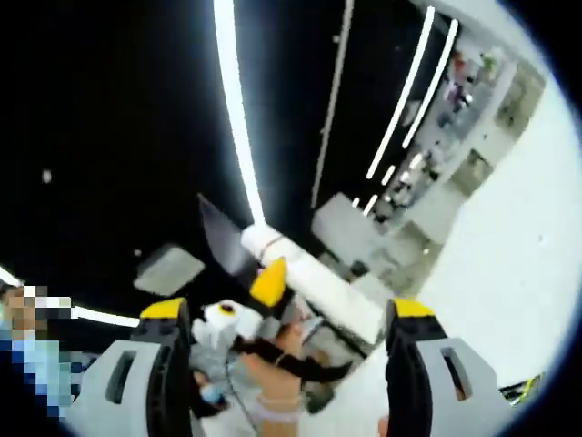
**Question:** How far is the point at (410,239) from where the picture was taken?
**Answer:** 3.03 metres

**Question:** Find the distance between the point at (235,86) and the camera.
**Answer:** 1.40 metres

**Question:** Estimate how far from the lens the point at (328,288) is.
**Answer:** 0.20 metres

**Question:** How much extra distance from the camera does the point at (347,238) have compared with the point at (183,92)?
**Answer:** 3.00 metres

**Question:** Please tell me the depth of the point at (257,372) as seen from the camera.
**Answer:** 0.21 metres

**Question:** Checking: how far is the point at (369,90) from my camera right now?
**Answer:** 2.80 metres

